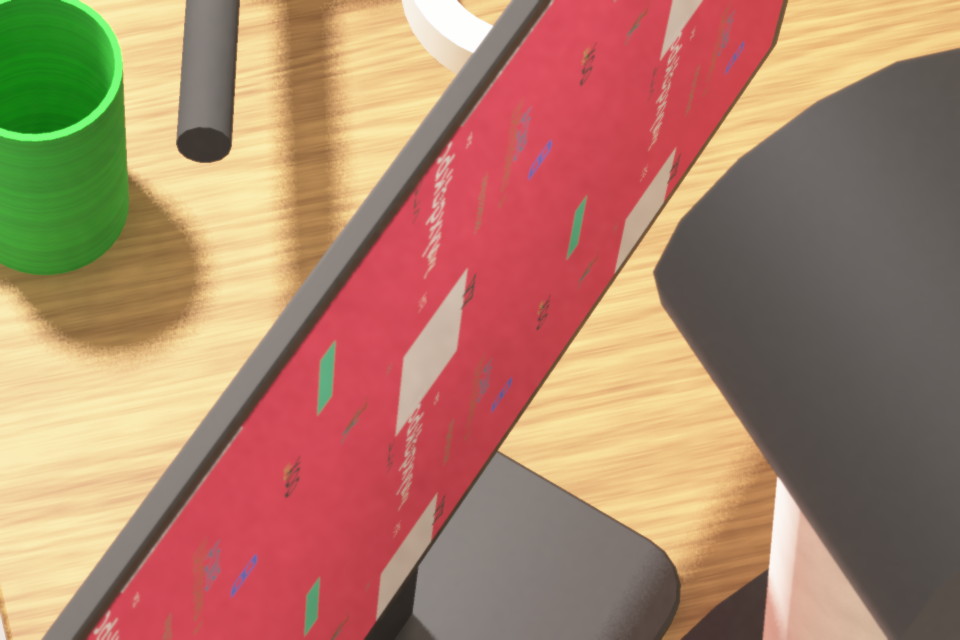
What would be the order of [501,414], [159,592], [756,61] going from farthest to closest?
[756,61], [501,414], [159,592]

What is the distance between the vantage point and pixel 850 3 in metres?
1.60

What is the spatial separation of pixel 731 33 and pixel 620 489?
22.8cm

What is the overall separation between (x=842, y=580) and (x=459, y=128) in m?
0.17

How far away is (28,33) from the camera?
1464 millimetres

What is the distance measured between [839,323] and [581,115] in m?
0.32

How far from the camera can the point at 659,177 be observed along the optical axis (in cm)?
137.0

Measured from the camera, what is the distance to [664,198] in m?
1.41

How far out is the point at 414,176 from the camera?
1.01m

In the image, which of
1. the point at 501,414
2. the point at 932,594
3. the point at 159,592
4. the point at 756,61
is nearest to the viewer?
the point at 932,594

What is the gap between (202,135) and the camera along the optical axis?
1385 millimetres

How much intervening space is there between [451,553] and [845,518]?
0.58 metres

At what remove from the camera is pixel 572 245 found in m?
1.28

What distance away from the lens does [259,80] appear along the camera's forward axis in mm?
1562

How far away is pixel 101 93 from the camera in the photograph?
148.7 cm

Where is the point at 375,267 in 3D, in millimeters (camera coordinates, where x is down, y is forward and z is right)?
(-15, 1024, -30)

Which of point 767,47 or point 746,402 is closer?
point 746,402

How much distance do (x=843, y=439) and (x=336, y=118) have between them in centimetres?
71.1

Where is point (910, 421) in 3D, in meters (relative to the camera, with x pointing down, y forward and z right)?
(0.025, 0.859, 0.105)

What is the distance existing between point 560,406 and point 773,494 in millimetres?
97

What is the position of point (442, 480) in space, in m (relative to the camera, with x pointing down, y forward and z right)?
(0.059, 1.291, -0.014)
